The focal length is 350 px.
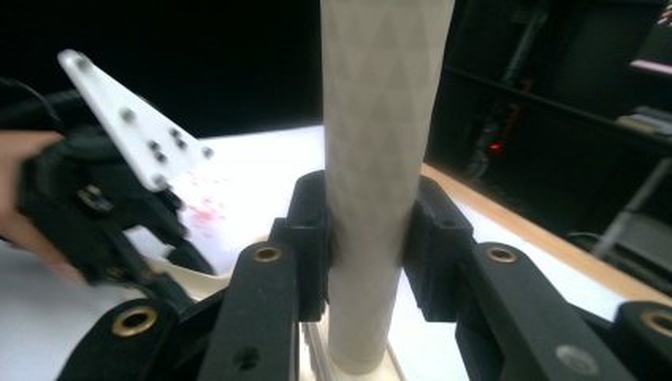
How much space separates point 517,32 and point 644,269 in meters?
1.268

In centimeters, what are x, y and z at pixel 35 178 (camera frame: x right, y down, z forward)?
(-16.2, -0.6, 18.5)

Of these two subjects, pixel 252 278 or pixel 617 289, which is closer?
pixel 252 278

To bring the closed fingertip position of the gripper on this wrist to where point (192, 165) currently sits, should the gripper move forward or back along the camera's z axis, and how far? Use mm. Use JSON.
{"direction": "forward", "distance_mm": 96}

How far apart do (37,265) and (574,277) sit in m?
0.520

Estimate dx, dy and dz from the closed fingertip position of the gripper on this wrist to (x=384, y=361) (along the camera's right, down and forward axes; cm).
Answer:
(1.1, 6.4, 3.0)

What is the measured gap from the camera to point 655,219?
4.283ft

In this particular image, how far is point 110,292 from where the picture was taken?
0.851ft

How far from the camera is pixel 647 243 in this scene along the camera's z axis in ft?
4.370

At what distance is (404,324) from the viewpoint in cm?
28.6

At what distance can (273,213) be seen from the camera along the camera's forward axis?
1.261 ft

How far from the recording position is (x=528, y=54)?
5.838 feet

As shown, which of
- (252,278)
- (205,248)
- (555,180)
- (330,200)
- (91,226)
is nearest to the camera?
(252,278)

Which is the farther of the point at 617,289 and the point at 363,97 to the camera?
the point at 617,289

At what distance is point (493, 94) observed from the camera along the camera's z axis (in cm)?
111.3

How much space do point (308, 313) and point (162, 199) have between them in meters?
0.216

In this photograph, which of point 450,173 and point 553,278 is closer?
point 553,278

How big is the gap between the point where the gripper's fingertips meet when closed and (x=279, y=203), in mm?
301

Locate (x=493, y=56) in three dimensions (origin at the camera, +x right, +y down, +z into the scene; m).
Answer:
(0.693, -0.585, 1.500)

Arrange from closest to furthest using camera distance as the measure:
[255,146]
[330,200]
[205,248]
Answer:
[330,200]
[205,248]
[255,146]

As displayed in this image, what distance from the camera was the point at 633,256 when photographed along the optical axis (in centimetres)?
156.8

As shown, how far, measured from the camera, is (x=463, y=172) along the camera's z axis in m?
1.888

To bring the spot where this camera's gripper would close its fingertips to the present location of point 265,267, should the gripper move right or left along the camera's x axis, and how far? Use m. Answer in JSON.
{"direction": "left", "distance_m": 0.022}

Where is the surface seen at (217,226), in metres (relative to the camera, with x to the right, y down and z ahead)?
(-0.119, 0.037, 0.349)

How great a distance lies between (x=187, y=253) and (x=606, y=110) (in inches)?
73.53

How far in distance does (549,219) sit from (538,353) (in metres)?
1.935

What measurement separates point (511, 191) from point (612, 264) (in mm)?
584
